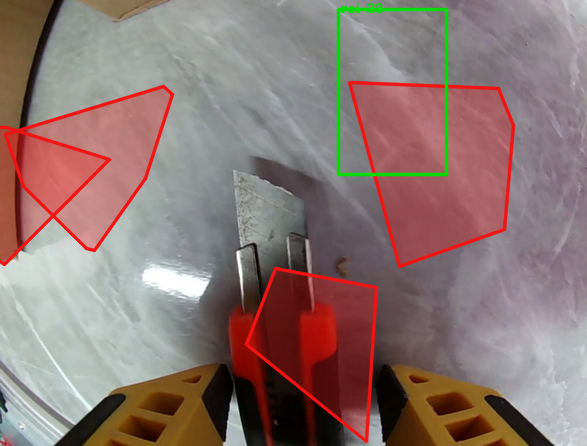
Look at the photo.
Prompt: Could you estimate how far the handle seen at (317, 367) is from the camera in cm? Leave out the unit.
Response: 7.3

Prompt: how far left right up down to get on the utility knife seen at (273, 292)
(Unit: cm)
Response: left: 1.0, up: 3.4

